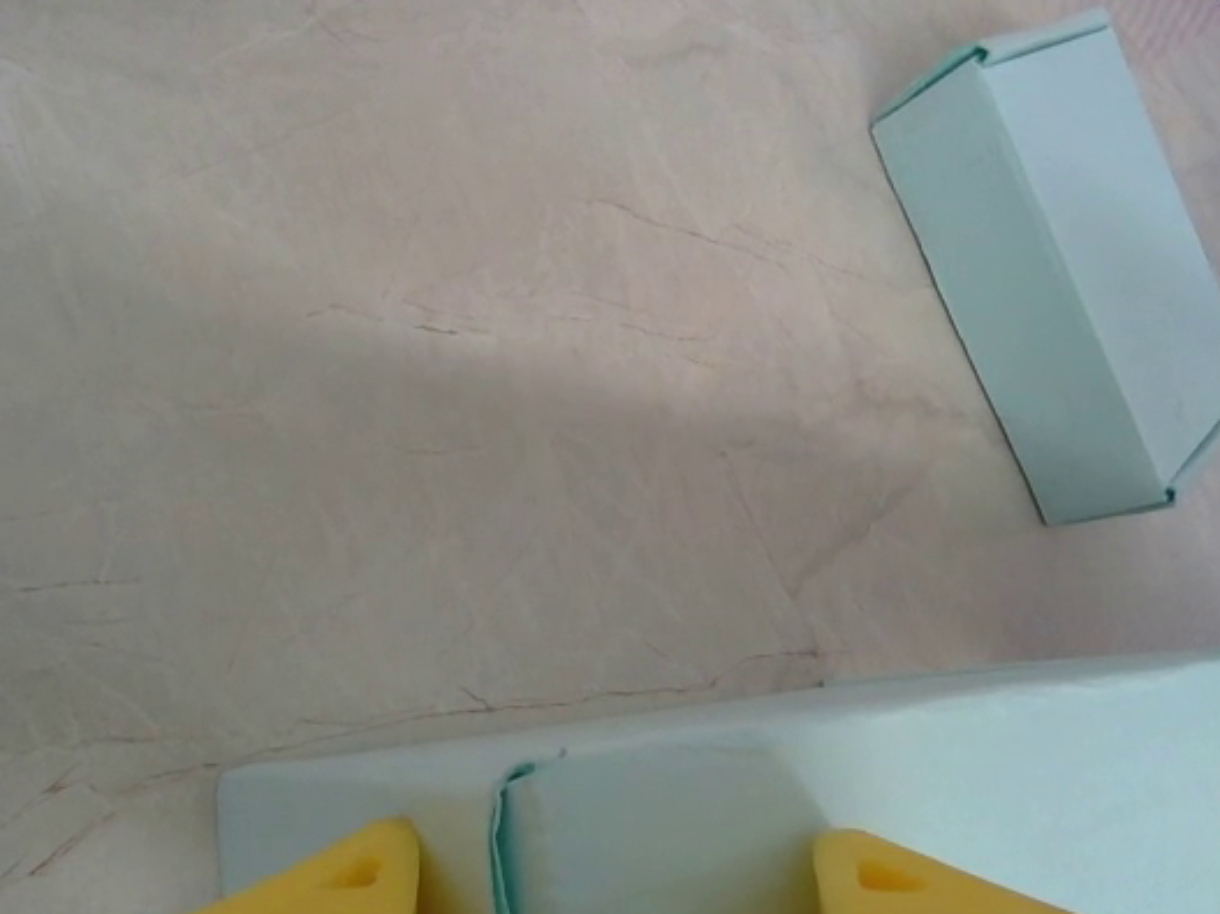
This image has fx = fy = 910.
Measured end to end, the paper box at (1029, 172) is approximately 0.15 metres.
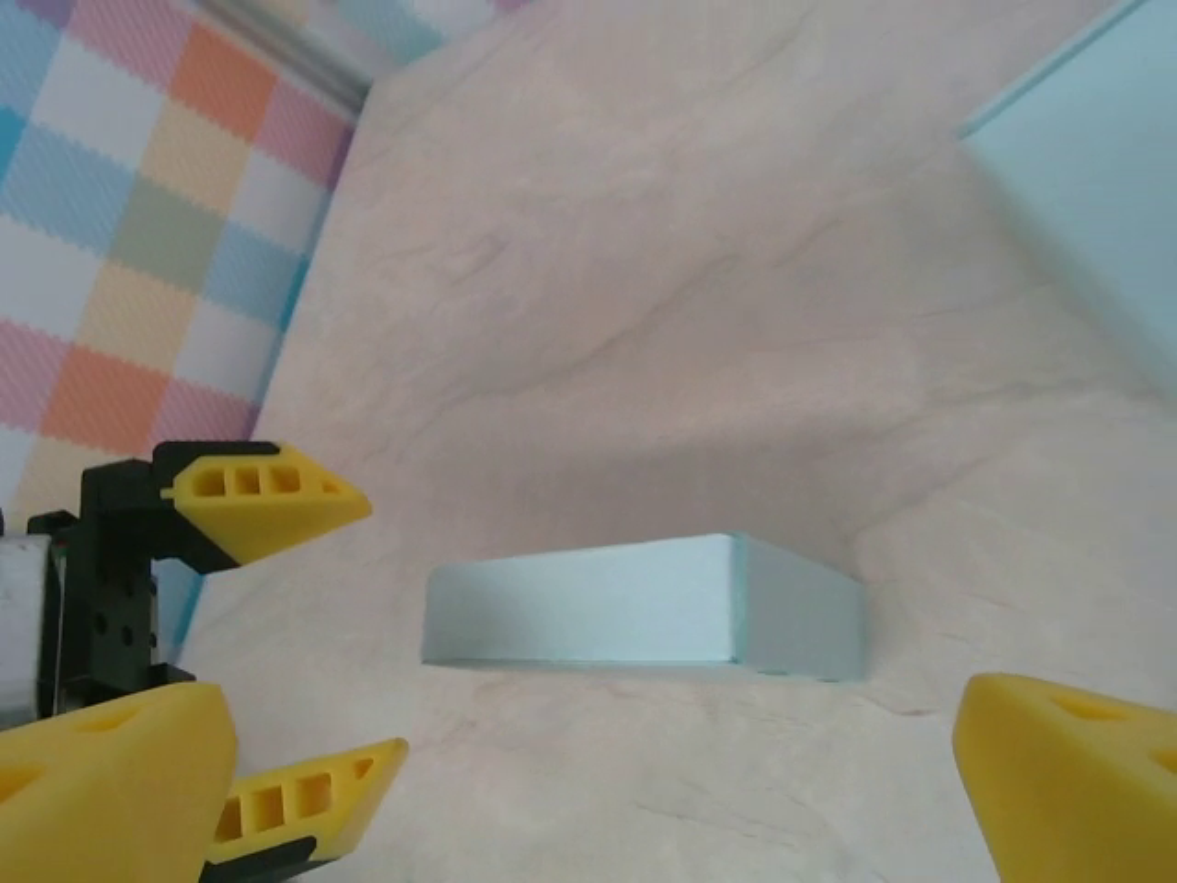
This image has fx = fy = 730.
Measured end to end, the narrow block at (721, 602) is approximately 0.18 metres.
